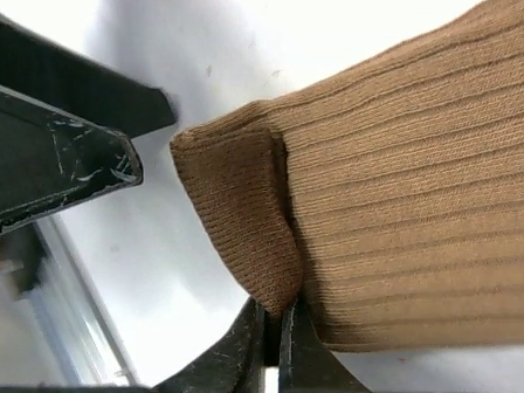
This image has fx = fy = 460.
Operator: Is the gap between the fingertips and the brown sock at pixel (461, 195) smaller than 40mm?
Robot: No.
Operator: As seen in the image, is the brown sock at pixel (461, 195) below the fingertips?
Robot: No.
